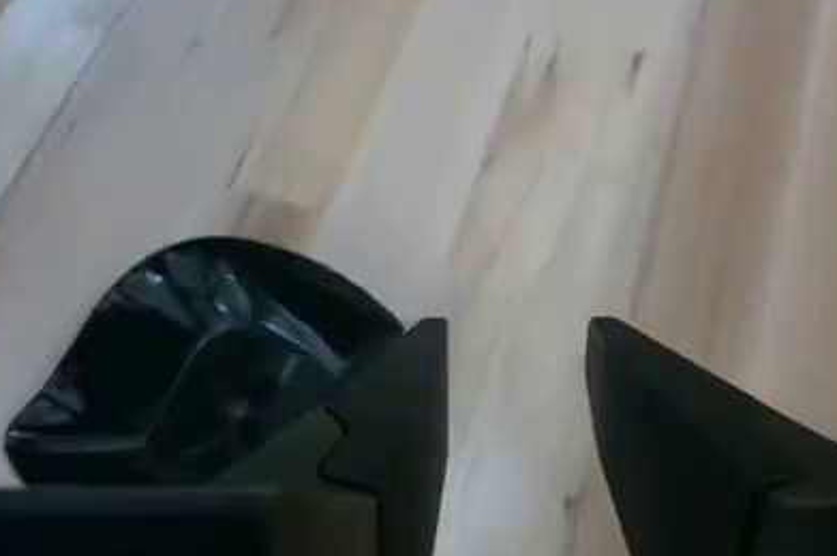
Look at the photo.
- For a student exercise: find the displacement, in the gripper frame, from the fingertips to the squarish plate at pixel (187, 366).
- Left 3.5 inches; down 1.9 inches; forward 3.0 inches
